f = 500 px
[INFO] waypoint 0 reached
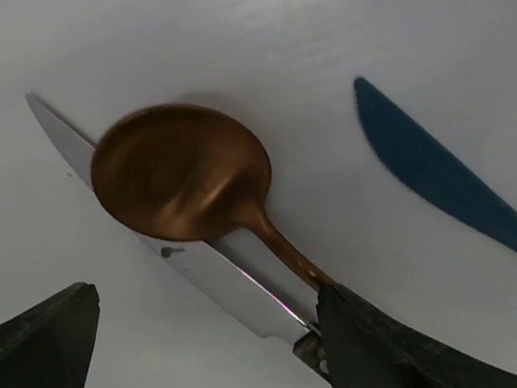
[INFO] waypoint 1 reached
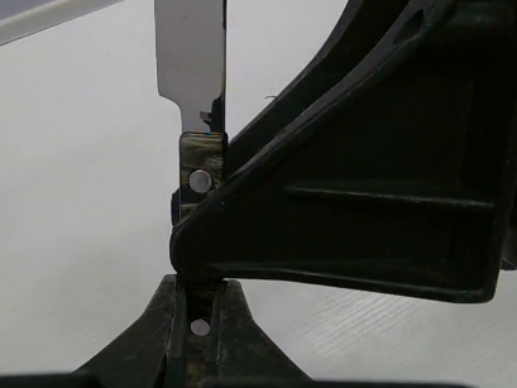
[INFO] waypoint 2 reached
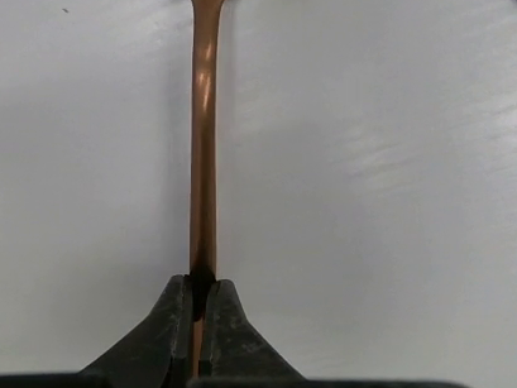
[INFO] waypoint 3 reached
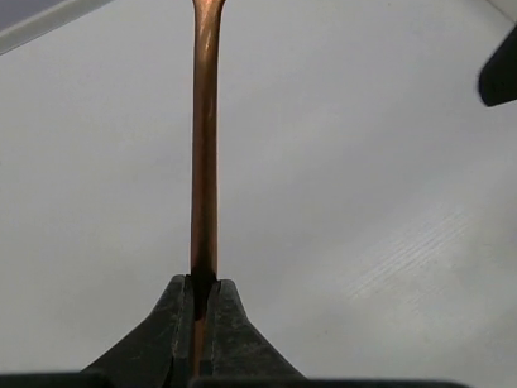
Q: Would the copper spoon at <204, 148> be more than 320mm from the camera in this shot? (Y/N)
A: N
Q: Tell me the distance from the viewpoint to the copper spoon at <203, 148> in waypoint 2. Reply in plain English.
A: Depth: 139mm.
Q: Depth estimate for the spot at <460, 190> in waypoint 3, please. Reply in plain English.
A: Roughly 476mm.
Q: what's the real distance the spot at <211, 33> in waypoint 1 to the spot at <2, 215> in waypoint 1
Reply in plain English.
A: About 380mm, straight-line.
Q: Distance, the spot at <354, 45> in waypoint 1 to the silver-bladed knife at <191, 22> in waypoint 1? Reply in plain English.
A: About 57mm.
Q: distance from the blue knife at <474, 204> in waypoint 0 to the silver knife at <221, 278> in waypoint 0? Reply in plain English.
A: The distance is about 81mm.
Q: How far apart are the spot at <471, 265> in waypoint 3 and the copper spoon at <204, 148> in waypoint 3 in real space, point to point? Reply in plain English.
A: Looks like 374mm.
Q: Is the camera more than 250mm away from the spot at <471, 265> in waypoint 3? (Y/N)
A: Y
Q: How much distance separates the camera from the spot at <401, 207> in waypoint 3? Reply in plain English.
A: Roughly 467mm from the viewpoint.
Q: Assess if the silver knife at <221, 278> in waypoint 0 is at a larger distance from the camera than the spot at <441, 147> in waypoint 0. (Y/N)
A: Y
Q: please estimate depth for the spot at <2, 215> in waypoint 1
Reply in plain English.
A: Looks like 426mm.
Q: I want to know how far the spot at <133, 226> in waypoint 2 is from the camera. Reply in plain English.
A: That's 156mm.
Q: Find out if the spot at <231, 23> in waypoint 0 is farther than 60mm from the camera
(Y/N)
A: Y
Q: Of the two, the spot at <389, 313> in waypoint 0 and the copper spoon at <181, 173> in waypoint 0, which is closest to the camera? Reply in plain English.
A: The copper spoon at <181, 173> in waypoint 0 sits closer.
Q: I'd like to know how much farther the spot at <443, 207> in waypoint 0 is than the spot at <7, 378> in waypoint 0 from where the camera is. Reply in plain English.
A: Depth difference is 59mm.
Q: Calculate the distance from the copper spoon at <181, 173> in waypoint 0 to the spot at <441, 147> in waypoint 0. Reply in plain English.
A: roughly 69mm
